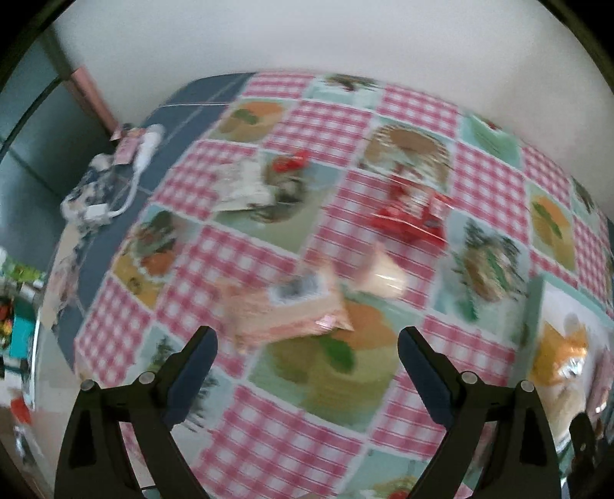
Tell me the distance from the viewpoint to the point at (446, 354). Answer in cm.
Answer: Around 17.0 centimetres
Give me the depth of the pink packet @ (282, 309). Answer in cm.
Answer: Around 16.4 centimetres
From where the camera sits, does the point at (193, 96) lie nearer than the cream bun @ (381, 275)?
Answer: No
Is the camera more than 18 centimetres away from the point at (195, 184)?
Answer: Yes
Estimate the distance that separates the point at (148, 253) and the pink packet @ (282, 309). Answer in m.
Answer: Around 0.208 metres
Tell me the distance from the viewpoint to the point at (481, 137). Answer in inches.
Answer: Around 9.5 inches
